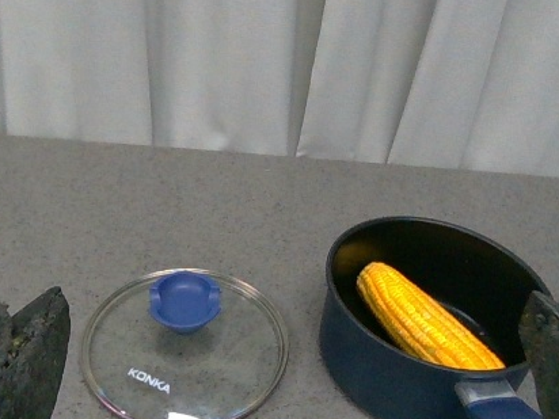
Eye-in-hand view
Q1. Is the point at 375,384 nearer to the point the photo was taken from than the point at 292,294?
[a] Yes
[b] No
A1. a

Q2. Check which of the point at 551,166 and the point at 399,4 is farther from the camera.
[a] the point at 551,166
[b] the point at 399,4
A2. a

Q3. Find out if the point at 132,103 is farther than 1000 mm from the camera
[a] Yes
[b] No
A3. b

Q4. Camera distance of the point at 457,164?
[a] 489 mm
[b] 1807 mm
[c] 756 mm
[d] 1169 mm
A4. c

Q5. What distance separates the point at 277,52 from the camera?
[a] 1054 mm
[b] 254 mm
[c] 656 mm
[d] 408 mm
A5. c

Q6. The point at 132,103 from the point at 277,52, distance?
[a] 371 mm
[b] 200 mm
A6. b

